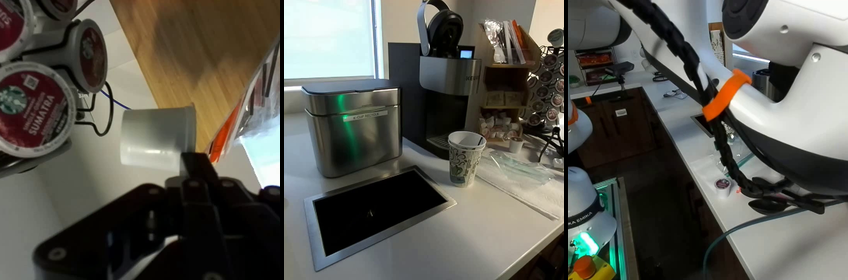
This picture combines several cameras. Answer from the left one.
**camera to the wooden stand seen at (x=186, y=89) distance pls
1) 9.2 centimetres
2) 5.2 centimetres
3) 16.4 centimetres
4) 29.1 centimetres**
4) 29.1 centimetres

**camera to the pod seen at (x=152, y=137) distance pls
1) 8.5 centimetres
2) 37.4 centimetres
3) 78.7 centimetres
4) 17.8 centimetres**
4) 17.8 centimetres

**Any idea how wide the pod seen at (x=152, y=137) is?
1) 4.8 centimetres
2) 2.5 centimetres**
1) 4.8 centimetres

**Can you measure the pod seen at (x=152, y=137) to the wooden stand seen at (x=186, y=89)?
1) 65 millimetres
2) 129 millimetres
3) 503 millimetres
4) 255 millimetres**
2) 129 millimetres

